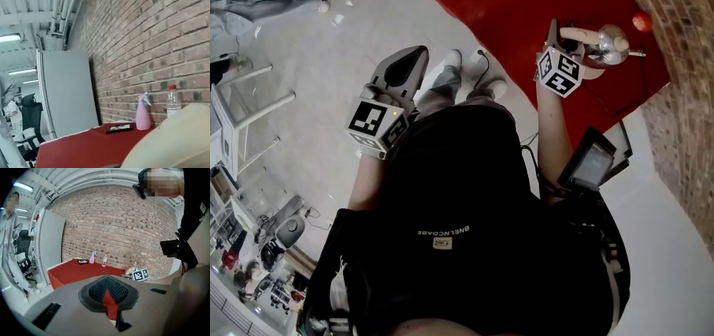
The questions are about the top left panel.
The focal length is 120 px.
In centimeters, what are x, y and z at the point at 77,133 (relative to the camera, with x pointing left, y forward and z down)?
(18.6, 71.9, 30.4)

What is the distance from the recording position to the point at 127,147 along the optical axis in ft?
1.324

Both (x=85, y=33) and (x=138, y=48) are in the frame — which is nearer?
(x=138, y=48)

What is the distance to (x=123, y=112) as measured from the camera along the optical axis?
880 mm

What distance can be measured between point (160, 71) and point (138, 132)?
0.327 m

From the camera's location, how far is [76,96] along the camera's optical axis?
1.273 metres

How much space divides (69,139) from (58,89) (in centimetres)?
69.5

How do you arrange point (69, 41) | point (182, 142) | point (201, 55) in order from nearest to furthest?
point (182, 142), point (201, 55), point (69, 41)

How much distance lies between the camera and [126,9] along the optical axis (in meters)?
0.762

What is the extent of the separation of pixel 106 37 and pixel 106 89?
1.528 ft

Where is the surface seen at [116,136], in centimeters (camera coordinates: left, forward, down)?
(-4.6, 54.3, 26.0)

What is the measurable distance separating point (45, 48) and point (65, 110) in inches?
104.70

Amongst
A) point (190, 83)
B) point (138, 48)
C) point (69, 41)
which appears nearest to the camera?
point (190, 83)

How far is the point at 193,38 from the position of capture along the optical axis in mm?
361

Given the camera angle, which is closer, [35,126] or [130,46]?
[130,46]

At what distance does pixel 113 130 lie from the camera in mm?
613

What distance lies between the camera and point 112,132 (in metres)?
0.605

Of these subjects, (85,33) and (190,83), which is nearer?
(190,83)

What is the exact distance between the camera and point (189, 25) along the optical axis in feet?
1.223

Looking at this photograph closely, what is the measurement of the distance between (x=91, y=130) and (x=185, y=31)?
738mm

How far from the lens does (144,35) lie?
0.615m

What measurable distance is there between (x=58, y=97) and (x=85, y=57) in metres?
0.507

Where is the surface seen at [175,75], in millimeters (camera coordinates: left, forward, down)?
(-295, 444, -50)
